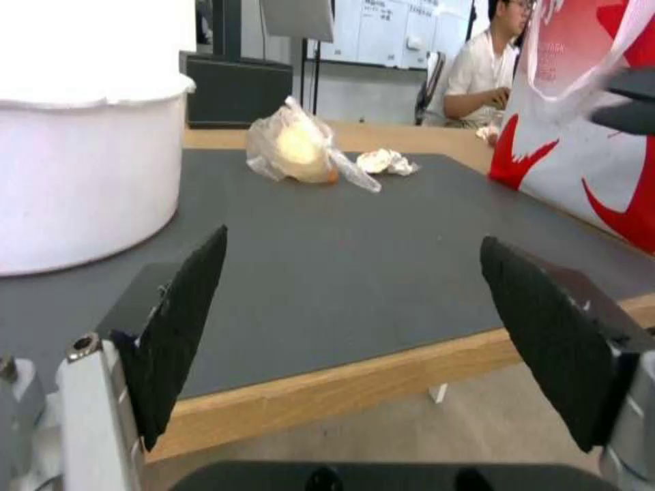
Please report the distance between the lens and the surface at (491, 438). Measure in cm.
roughly 115.8 cm
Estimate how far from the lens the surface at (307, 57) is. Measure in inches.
roughly 106.5 in
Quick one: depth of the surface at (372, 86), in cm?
roughly 331.0 cm
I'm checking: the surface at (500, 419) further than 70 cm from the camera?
yes
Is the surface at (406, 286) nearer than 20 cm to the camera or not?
no
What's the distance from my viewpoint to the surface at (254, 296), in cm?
roughly 23.0 cm
